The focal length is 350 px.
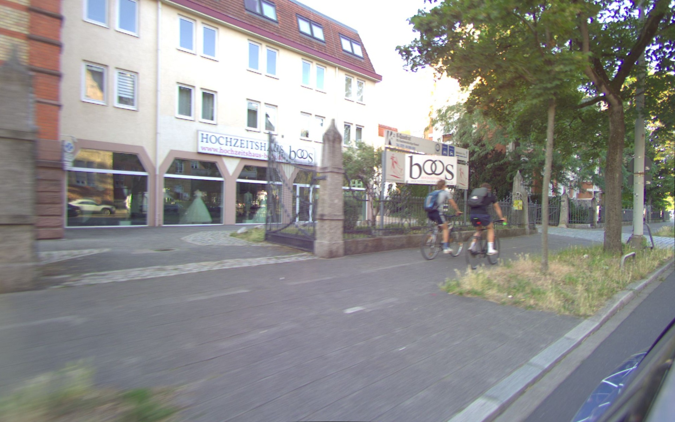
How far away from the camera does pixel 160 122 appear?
15.7 metres

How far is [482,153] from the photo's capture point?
1051 inches

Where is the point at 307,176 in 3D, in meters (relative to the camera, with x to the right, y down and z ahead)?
(-0.62, -0.72, 8.63)

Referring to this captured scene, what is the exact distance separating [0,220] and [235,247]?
190 inches

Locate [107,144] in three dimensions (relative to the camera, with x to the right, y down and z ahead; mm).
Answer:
(-9284, -2496, 14388)

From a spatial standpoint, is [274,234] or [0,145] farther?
[274,234]

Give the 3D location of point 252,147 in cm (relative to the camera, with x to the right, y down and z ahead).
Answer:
(-424, -300, 1843)

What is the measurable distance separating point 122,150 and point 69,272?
11.1 metres

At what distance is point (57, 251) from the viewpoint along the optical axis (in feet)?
24.6

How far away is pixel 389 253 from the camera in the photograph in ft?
28.1

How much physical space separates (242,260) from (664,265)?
10.4 metres

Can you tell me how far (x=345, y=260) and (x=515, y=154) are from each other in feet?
71.8

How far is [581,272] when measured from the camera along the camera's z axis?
6.60m

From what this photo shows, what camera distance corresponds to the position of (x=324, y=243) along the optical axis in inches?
315

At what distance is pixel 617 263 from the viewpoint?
745 cm

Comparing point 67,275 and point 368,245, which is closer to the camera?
point 67,275

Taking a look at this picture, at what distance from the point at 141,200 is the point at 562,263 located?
614 inches

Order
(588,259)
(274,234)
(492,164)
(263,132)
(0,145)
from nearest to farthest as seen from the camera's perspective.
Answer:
(0,145) < (588,259) < (274,234) < (263,132) < (492,164)

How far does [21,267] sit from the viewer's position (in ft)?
14.7

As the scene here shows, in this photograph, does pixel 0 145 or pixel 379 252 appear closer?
pixel 0 145

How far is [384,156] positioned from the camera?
1160 centimetres

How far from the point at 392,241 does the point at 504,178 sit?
69.3ft

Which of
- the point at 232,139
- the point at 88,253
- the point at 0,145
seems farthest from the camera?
the point at 232,139
